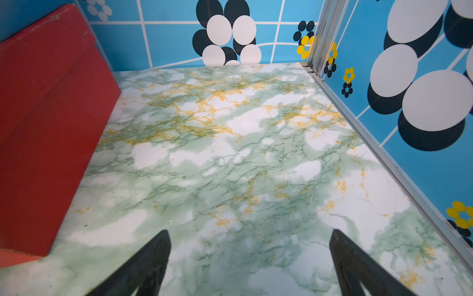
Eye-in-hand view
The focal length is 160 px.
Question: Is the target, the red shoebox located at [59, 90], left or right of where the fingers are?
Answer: Left

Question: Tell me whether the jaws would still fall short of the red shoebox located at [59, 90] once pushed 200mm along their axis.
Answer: No

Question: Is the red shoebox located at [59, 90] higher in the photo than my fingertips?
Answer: Yes

